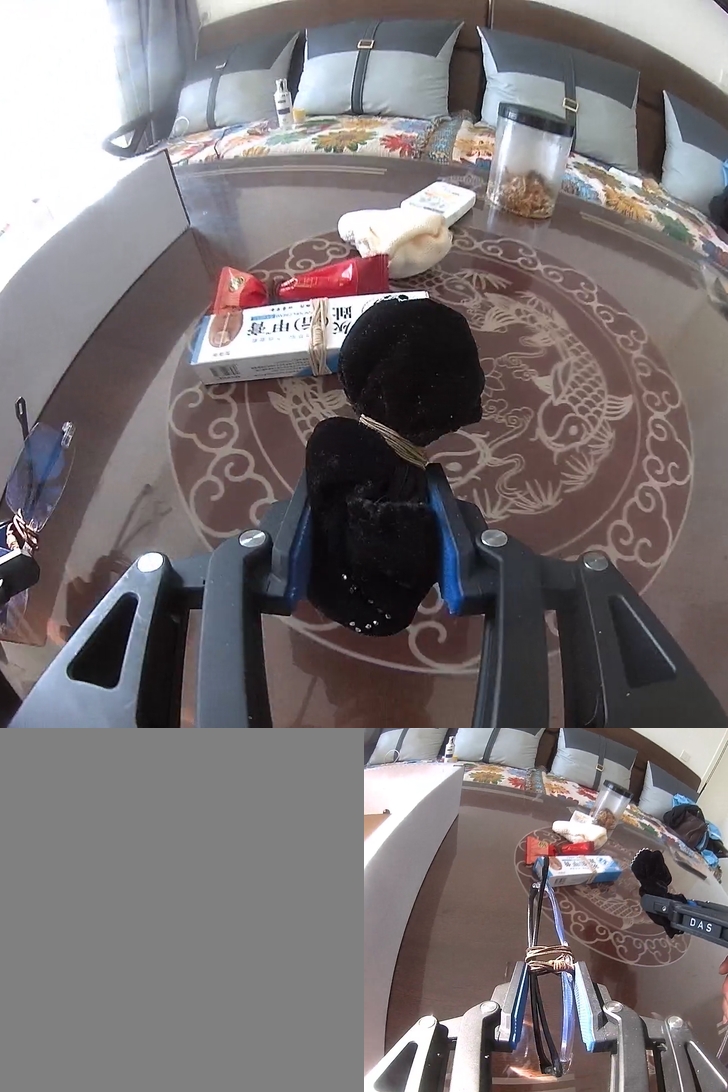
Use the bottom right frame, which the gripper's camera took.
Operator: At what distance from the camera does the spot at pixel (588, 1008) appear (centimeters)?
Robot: Depth: 7.7cm.
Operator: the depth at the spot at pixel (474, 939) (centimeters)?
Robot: The camera is 19.2cm from the spot at pixel (474, 939).
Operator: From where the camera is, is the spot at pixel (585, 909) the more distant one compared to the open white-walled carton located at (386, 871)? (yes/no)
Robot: yes
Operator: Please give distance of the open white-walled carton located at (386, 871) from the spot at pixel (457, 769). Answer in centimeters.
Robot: Close to 23.0cm.
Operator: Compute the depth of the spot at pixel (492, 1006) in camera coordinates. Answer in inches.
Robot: It's 3.1in away.
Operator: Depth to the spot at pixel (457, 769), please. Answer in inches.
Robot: The spot at pixel (457, 769) sits about 9.5in away.
